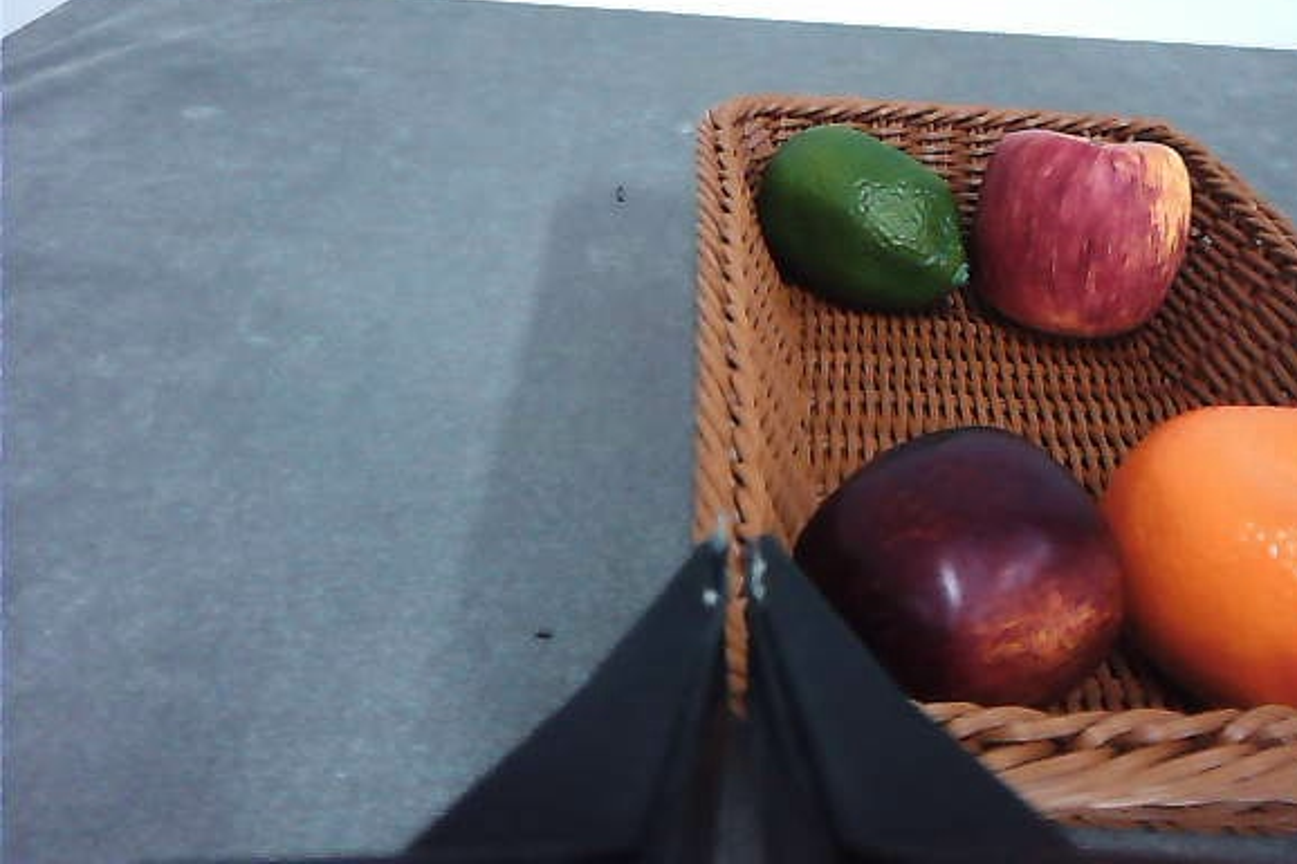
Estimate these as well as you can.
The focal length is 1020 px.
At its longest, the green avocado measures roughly 8.0 cm.
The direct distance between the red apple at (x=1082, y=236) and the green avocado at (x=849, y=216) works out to 7.6 cm.
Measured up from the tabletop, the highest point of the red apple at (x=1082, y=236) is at 8.1 cm.
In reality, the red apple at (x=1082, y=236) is 6.8 cm wide.
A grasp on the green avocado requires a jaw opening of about 5.6 cm.
